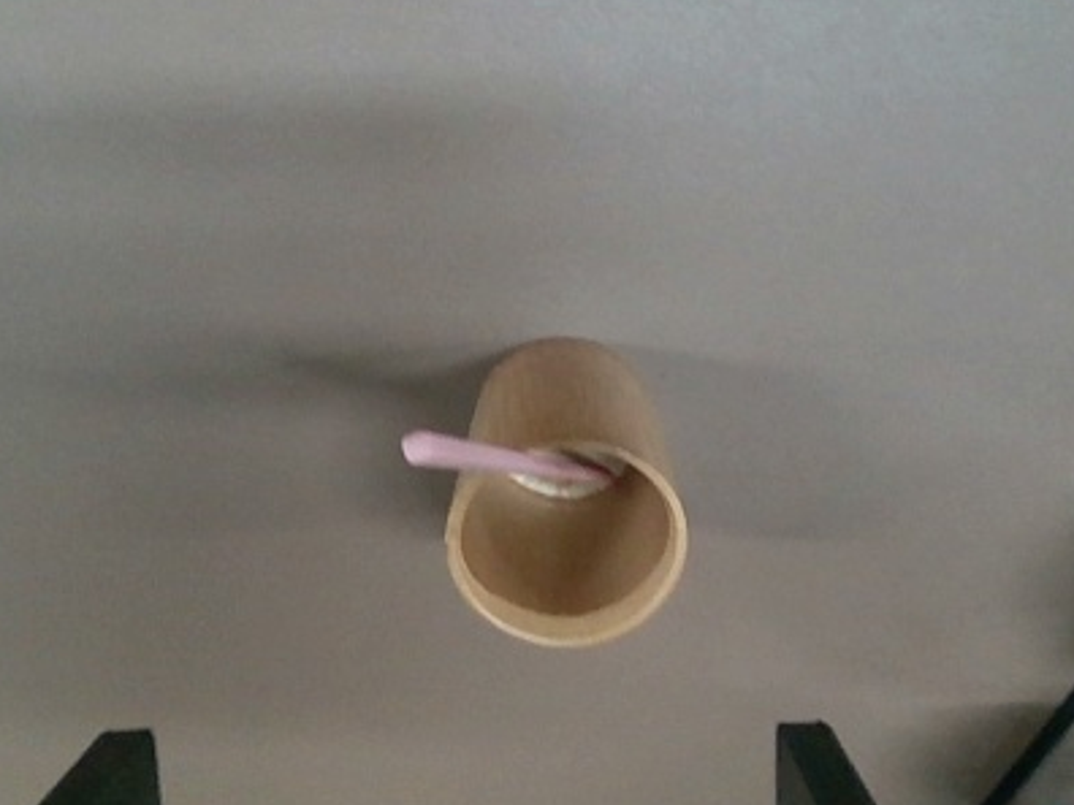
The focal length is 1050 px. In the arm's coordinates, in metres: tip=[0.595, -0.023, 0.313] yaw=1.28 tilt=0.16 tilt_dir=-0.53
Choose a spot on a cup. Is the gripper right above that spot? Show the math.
Cup: pixel (562, 565)
Spot straight below the gripper: (535, 304)
Gap right in the image ~ 0.012 m
Gap up in the image ~ -0.089 m
Image right, in the arm's axes = (cos(yaw), sin(yaw)) = (cos(1.28), sin(1.28)) = (0.287, 0.958)
Image up, in the arm's axes = (-sin(yaw), cos(yaw)) = (-0.958, 0.287)
Move = gap right * image right + gap up * image up = 0.012 * (0.287, 0.958) + (-0.089) * (-0.958, 0.287) = (0.089, -0.014) m
Goal = tip + move = (0.595, -0.023) + (0.089, -0.014) = (0.684, -0.037) m
Distance to move = sqrt(0.089**2 + (-0.014)**2) = 0.090 m
Lined up (within 0.02 m)? 0.090 >= 0.02, so no
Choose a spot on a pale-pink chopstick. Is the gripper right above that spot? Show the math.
Pale-pink chopstick: pixel (421, 448)
Spot straight below the gripper: (535, 304)
Gap right in the image ~ -0.025 m
Gap up in the image ~ 0.000 m
Image right, in the arm's axes = (cos(yaw), sin(yaw)) = (cos(1.28), sin(1.28)) = (0.287, 0.958)
Image up, in the arm's axes = (-sin(yaw), cos(yaw)) = (-0.958, 0.287)
Move = gap right * image right + gap up * image up = -0.025 * (0.287, 0.958) + 0.000 * (-0.958, 0.287) = (-0.007, -0.024) m
Goal = tip + move = (0.595, -0.023) + (-0.007, -0.024) = (0.588, -0.047) m
Distance to move = sqrt((-0.007)**2 + (-0.024)**2) = 0.025 m
Lined up (within 0.02 m)? 0.025 >= 0.02, so no
